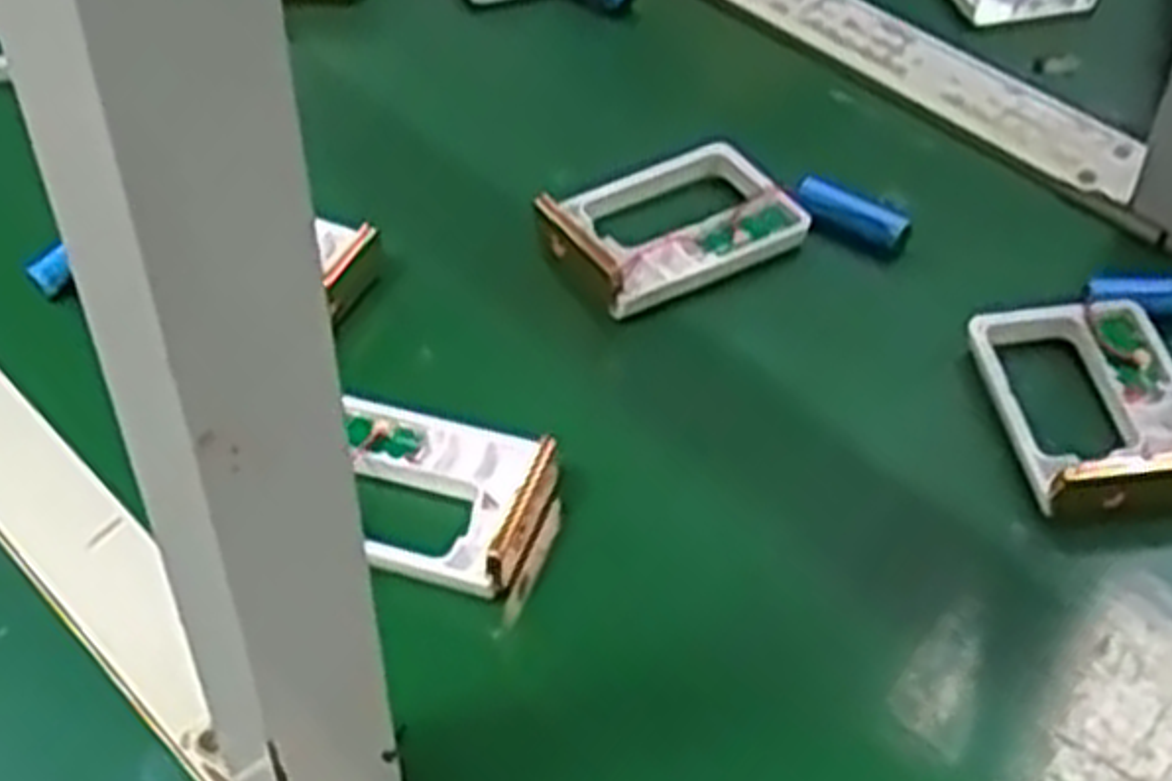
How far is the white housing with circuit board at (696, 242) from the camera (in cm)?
64.6
